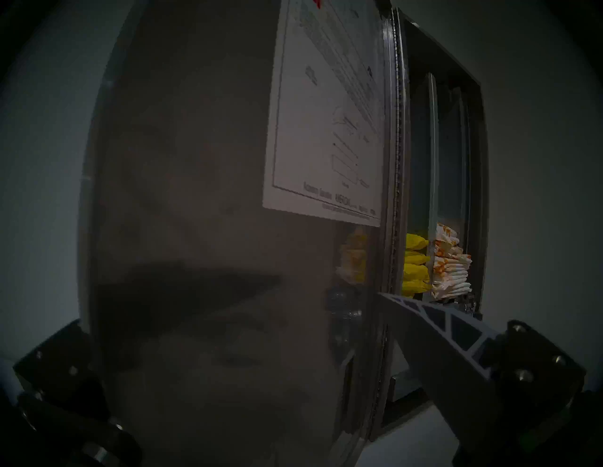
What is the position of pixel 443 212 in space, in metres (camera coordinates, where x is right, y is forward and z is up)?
(0.293, 0.448, 0.044)

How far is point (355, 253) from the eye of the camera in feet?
0.854

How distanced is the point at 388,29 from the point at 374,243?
1.034 feet

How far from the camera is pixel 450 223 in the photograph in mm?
436

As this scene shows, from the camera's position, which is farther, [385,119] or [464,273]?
[464,273]

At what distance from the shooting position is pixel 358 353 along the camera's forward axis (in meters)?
0.275

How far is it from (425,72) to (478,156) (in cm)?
20.3

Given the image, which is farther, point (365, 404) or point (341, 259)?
point (365, 404)

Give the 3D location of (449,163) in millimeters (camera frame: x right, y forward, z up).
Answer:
(305, 441, 147)

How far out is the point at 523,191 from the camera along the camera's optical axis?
541 millimetres

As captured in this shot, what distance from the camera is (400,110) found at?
284 millimetres

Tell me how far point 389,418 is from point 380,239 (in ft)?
0.945

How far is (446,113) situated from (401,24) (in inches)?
9.22

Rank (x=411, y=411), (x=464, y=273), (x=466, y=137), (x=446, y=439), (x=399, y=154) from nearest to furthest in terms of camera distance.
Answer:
(x=399, y=154) < (x=411, y=411) < (x=464, y=273) < (x=466, y=137) < (x=446, y=439)

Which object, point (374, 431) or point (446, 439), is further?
point (446, 439)

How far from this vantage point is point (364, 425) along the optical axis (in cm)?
29.2

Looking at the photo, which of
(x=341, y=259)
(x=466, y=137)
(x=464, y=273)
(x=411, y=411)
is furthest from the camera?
(x=466, y=137)

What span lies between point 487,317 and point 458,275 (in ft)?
1.363

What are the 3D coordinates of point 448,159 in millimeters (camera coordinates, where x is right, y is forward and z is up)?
(305, 443, 154)

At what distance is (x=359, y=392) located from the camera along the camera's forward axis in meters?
0.282

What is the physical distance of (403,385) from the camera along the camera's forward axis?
1.096 feet

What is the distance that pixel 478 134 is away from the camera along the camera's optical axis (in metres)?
0.421
